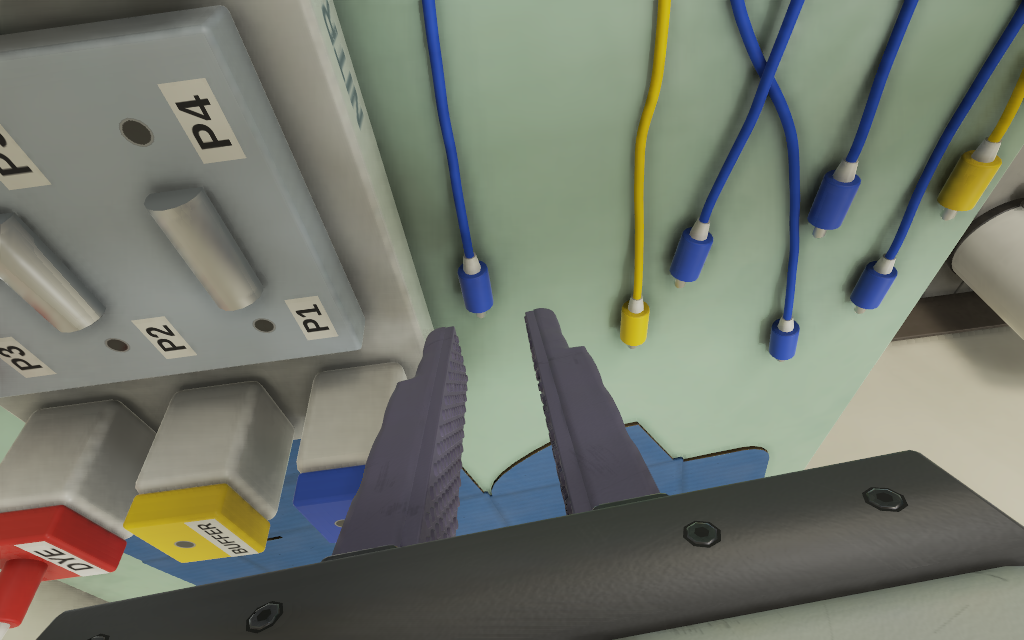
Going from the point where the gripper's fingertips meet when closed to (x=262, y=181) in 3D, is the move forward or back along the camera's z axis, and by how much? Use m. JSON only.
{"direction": "back", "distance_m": 0.057}

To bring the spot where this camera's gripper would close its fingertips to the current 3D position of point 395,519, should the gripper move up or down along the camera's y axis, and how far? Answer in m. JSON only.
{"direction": "down", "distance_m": 0.027}

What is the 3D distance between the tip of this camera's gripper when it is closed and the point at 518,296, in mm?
59

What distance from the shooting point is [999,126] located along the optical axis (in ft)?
0.680

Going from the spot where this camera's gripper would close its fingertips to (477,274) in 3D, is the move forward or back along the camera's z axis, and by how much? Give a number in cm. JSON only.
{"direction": "forward", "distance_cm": 2.6}

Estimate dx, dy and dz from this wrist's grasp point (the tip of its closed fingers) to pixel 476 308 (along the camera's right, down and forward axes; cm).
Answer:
(-1.0, -1.6, 3.8)

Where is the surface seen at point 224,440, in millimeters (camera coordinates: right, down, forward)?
(-121, 51, 219)

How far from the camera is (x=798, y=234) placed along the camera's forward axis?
0.801 feet

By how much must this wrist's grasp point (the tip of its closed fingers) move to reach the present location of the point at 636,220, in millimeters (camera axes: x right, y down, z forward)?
(61, -54, 22)

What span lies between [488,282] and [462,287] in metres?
0.012

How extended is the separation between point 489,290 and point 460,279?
1.5 centimetres

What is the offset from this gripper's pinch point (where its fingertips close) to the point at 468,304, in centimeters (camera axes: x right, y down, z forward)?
(-1.4, -1.8, 3.8)

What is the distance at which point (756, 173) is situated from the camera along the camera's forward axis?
0.222m

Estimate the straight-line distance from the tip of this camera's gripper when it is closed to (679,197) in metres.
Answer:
0.104

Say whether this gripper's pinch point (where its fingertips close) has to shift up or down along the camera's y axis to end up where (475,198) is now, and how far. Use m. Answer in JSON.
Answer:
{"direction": "up", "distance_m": 0.061}

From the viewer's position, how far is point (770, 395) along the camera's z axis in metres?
0.352

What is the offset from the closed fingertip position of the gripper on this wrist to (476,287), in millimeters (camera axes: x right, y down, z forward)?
(-9, -25, 28)

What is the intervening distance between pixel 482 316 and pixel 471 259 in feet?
0.121

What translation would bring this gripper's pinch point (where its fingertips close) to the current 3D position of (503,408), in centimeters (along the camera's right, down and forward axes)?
(0.1, 4.6, 12.6)

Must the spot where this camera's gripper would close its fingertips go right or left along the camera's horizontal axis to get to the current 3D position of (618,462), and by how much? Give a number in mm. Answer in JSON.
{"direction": "right", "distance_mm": 28}
